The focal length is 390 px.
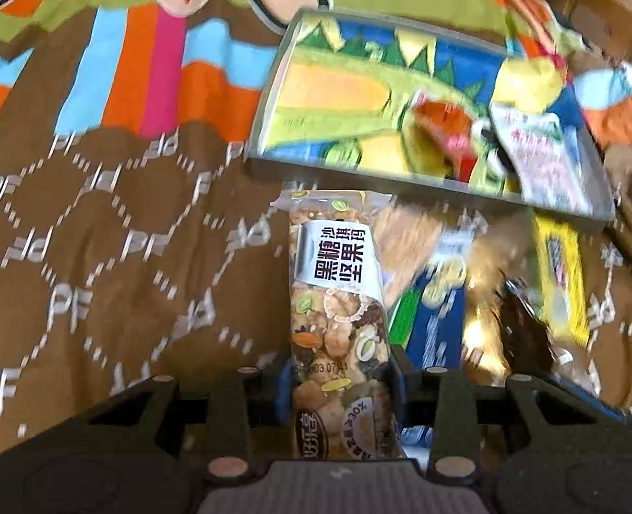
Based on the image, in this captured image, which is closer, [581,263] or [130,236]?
[130,236]

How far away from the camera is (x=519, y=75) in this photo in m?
0.409

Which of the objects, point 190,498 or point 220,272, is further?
point 220,272

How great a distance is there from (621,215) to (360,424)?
0.376m

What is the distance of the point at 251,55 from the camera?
1.250ft

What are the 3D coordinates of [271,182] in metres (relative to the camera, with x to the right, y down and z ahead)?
(-0.037, -0.062, 0.315)

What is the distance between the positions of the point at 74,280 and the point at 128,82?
0.731 feet

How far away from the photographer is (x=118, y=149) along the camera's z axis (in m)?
0.279

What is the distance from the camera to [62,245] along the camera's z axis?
0.729 ft

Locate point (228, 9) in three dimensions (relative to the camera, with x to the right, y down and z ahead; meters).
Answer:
(-0.104, -0.278, 0.365)

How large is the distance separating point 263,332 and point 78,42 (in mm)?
380

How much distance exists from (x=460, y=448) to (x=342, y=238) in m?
0.101

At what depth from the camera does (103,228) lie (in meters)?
0.239

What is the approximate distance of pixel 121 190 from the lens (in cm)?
26.0

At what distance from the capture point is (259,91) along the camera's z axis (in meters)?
0.370

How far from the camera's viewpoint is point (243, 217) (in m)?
0.286

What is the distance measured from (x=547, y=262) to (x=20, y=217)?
0.412 metres

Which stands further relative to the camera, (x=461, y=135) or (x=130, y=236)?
(x=461, y=135)

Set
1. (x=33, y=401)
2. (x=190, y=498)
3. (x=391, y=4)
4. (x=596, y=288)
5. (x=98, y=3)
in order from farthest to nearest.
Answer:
(x=391, y=4) → (x=98, y=3) → (x=596, y=288) → (x=33, y=401) → (x=190, y=498)

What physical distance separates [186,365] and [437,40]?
1.473 feet

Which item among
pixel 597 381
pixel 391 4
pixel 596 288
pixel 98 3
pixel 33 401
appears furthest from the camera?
pixel 391 4

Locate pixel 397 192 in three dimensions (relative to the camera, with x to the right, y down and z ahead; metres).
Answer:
(0.066, -0.052, 0.306)

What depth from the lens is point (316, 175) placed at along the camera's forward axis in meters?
0.302
